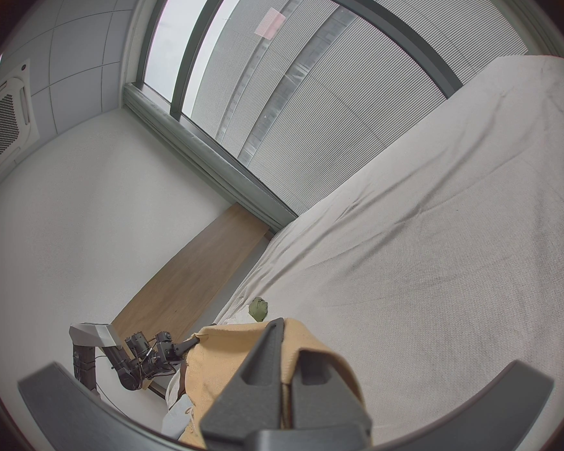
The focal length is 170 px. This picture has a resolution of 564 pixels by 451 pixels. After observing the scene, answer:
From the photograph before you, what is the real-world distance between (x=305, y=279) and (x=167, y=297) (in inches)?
36.36

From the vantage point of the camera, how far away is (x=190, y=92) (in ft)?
3.849

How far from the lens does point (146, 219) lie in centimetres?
105.0

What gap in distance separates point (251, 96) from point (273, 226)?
1.037 m

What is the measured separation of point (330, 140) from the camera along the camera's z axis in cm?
97.4

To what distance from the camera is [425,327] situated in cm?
12.4

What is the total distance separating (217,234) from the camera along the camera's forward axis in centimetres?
124.7

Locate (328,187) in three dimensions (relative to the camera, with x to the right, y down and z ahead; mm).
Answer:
(327, -273, 1154)

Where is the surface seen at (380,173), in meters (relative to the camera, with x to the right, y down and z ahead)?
(0.367, -0.199, 0.558)

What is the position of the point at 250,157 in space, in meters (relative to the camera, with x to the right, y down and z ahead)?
(-0.262, -0.564, 1.329)

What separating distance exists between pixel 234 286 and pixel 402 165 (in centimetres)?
119.8

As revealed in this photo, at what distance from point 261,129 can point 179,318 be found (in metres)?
1.385

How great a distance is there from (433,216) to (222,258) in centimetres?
120.1

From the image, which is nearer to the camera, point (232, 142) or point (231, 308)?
point (231, 308)

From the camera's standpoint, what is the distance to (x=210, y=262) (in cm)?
111.5

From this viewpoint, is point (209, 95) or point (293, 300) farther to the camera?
point (209, 95)

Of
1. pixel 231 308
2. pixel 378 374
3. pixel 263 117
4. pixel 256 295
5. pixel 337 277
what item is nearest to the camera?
pixel 378 374

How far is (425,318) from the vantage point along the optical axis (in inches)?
5.17

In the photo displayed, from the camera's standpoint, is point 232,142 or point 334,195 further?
point 232,142

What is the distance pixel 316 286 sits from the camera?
375 mm

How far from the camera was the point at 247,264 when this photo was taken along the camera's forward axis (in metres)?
1.303

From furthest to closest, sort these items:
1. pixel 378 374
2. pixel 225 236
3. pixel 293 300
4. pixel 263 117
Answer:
pixel 225 236 > pixel 263 117 > pixel 293 300 > pixel 378 374

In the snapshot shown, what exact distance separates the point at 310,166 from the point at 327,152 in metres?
0.163
